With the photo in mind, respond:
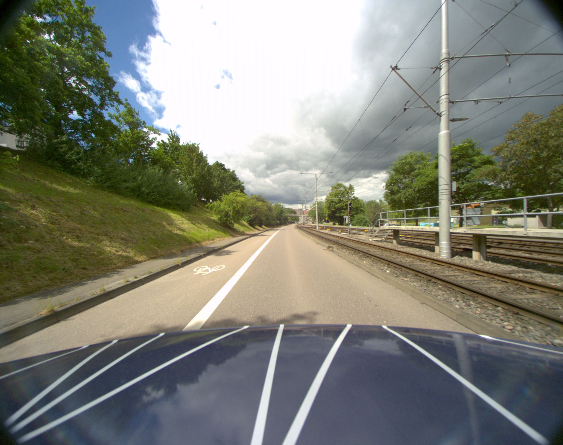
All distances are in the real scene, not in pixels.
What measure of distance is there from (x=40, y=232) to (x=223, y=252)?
23.5 ft

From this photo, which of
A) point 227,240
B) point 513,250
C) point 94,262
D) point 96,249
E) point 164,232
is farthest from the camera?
point 227,240

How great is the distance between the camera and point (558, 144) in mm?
11725

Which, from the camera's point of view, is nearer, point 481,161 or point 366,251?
point 366,251

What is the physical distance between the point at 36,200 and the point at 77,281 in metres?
4.70

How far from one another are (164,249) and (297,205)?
211 ft

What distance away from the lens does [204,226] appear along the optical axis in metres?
18.7

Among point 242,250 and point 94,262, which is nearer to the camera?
point 94,262

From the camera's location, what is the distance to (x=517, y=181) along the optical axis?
14.9 metres

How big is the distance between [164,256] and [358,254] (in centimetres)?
910

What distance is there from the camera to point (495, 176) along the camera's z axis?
15.2 metres

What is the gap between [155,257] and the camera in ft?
28.5

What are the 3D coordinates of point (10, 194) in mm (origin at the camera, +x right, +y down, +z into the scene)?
(-9447, -980, 7023)

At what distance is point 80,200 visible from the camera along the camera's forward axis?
31.6 ft

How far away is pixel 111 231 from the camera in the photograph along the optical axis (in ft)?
28.5

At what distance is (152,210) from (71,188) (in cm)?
409

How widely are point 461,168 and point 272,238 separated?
19165mm

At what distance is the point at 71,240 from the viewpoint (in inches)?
268

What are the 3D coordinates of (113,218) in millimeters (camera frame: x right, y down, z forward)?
(-8234, -212, 9862)

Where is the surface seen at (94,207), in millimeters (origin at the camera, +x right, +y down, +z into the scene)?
(-8905, -685, 9535)

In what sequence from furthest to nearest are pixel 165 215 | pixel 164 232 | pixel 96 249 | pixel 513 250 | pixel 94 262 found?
pixel 165 215
pixel 164 232
pixel 513 250
pixel 96 249
pixel 94 262

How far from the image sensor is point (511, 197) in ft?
59.1

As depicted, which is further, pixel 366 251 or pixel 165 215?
pixel 165 215
